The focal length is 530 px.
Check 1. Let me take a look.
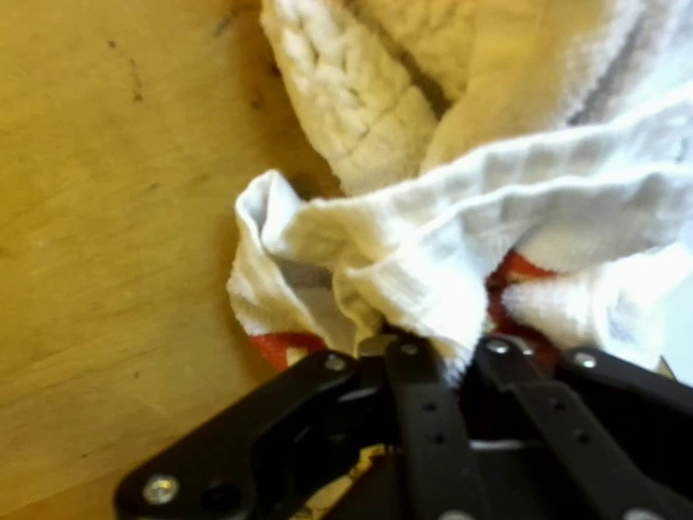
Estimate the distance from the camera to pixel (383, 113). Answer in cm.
14.5cm

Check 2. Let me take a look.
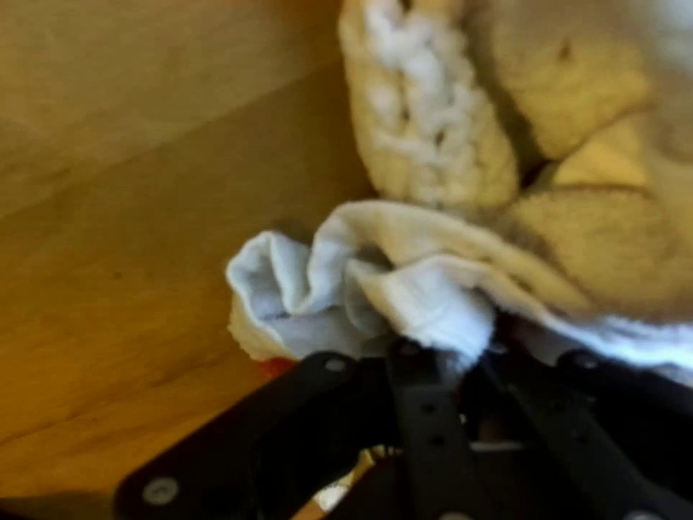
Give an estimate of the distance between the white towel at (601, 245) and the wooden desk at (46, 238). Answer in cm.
13.4cm

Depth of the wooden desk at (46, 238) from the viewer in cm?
13.4cm

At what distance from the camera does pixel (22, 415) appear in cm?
19.3cm

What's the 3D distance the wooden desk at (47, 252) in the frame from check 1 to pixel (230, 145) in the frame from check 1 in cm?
6.7cm

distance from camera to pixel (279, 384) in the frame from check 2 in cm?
11.2cm

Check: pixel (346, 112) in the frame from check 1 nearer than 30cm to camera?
Yes

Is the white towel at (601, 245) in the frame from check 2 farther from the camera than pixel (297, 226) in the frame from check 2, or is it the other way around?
Pixel (297, 226) in the frame from check 2

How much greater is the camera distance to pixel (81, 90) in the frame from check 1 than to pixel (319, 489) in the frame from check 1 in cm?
3.2cm

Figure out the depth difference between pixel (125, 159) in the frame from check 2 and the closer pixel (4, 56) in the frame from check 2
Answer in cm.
2.1cm

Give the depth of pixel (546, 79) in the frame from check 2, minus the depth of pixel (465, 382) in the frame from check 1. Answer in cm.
-2.1cm

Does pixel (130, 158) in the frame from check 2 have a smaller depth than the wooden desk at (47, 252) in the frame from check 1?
Yes

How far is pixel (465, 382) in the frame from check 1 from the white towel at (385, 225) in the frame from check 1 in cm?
4.3cm

